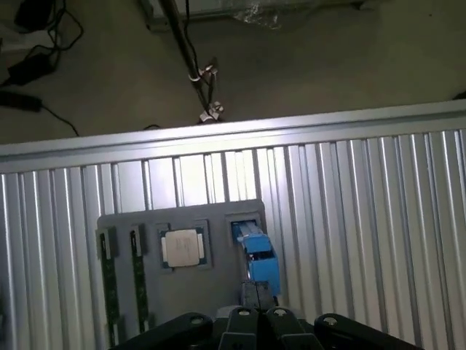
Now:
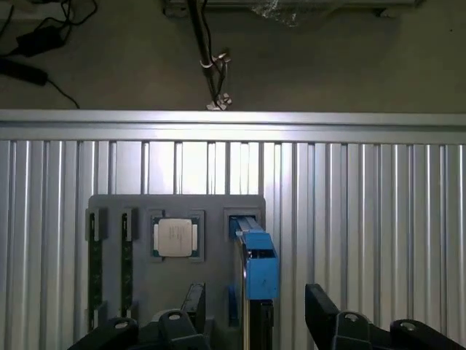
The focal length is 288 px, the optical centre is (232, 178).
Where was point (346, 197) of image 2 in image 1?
[340, 192]
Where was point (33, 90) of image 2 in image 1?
[29, 117]
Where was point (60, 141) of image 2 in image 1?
[64, 168]
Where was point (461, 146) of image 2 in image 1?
[443, 132]
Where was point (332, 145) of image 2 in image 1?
[321, 144]
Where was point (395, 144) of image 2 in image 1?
[381, 137]
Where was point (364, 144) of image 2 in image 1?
[351, 140]
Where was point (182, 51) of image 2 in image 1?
[170, 64]
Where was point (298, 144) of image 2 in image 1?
[289, 147]
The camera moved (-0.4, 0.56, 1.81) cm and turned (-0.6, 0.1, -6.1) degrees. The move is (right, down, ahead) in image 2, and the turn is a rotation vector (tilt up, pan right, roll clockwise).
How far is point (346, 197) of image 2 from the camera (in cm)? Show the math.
In image 1: (340, 192)
Lens distortion: small
Without the rotation = (340, 192) rotated by (0.6, -0.1, 6.1) degrees = (337, 200)
Parallax in x = 337 - 346 = -9 px, too small to triangulate
Depth by eye ≈ 34.3 cm
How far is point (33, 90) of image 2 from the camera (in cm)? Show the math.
In image 1: (29, 117)
Lens distortion: small
Without the rotation = (29, 117) rotated by (0.6, -0.1, 6.1) degrees = (36, 92)
Parallax in x = 36 - 33 = 3 px, too small to triangulate
Depth by eye ≈ 116.8 cm
